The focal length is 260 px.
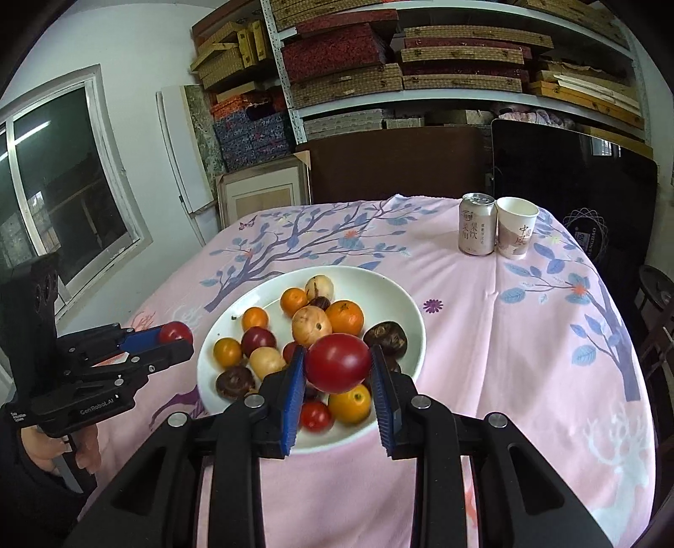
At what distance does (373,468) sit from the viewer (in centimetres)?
17.9

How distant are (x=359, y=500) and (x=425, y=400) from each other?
0.15 m

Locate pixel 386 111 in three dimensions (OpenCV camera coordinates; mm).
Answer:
(228, -846, 1029)

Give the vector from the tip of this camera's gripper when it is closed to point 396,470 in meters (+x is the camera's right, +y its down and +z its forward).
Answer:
(0.047, 0.115, 0.043)

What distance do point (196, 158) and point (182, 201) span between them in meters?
0.29

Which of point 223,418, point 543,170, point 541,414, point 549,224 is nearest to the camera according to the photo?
point 223,418

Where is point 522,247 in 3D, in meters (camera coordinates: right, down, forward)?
(0.289, -0.063, 0.330)

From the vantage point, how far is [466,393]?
212mm

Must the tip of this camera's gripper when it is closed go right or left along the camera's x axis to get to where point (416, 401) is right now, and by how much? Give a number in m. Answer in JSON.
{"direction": "right", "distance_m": 0.025}

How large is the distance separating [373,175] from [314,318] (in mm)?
1049

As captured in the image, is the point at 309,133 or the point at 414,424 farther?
the point at 309,133

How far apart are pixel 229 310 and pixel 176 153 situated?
1389 mm

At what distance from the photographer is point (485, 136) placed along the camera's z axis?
2.724 ft

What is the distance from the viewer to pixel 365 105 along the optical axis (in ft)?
3.34

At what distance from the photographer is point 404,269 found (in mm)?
390

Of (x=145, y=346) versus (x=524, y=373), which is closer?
(x=145, y=346)

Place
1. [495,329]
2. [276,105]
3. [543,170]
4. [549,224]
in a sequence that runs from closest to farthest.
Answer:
[495,329] → [549,224] → [543,170] → [276,105]

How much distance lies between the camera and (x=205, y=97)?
1.17 m

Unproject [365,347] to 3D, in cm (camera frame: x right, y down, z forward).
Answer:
(1.2, 2.7, 11.4)

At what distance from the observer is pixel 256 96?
1.28 meters

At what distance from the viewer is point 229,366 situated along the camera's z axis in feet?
0.87

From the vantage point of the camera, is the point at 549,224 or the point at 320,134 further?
the point at 320,134

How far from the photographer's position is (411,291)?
34.8cm

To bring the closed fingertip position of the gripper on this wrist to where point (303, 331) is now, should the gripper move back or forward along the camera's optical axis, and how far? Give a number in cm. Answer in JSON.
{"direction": "forward", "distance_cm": 11.9}

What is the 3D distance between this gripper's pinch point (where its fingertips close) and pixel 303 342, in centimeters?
12.7

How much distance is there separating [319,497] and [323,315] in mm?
176

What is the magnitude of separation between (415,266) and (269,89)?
1.77 m
